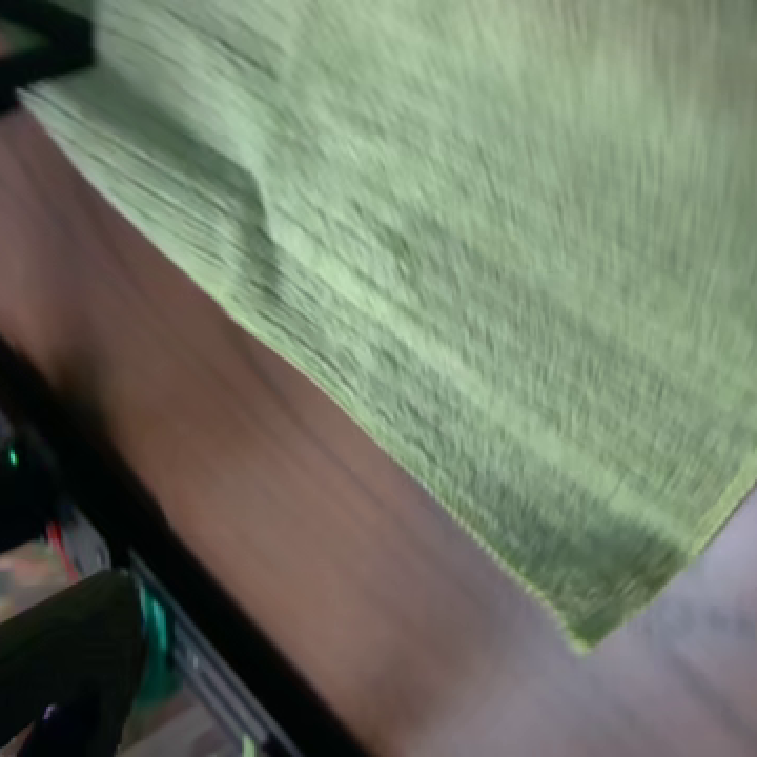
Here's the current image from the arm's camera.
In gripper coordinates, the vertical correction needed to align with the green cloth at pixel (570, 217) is 1.6 in up.
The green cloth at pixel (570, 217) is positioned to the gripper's right.
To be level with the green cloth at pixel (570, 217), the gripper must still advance 2.9 in.
